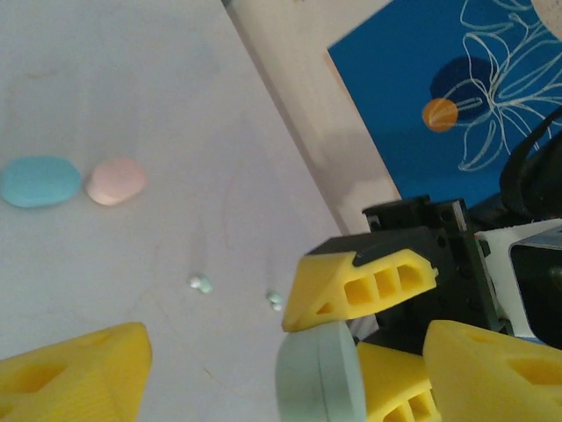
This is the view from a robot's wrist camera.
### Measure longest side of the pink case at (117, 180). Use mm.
I'd say 60 millimetres.

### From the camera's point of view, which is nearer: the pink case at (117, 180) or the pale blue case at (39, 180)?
the pale blue case

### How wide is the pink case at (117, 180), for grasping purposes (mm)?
Close to 42 millimetres.

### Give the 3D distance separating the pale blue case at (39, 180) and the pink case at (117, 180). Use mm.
Approximately 68 millimetres.

